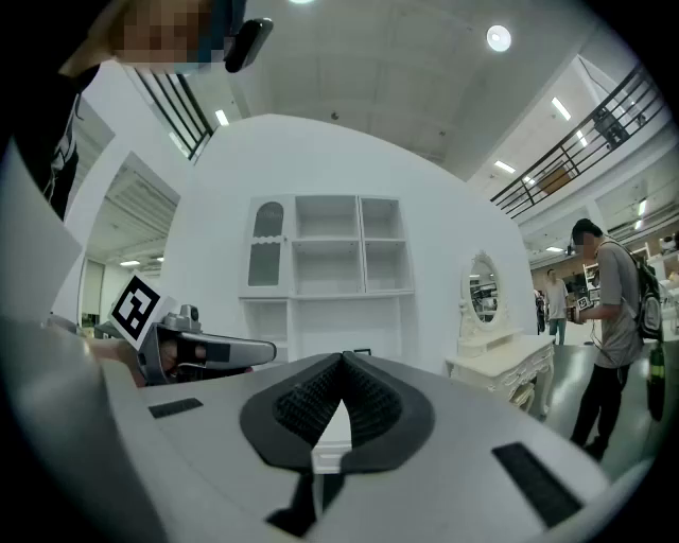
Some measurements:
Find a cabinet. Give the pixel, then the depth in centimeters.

(x=329, y=265), 117.3cm

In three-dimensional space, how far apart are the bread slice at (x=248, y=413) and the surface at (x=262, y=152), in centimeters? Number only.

can't see any bread slice

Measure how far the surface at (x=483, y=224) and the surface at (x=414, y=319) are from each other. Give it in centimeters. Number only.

149.6

